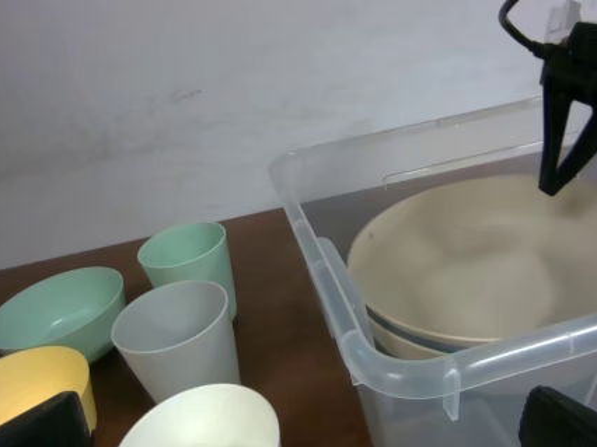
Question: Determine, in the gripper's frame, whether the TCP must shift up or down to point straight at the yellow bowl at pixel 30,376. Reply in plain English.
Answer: It's down.

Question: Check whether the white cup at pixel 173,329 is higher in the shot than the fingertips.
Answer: Yes.

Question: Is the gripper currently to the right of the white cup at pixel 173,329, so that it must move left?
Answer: yes

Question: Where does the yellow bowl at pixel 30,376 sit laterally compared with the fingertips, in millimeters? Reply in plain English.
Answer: 211 mm to the left or so.

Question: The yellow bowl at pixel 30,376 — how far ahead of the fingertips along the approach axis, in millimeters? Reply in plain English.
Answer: Approximately 193 mm.

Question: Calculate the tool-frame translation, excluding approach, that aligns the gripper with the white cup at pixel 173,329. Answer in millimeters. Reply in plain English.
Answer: Move the gripper 100 mm to the left and 124 mm down.

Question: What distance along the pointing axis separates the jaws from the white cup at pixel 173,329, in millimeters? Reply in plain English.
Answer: Roughly 202 mm ahead of the tips.

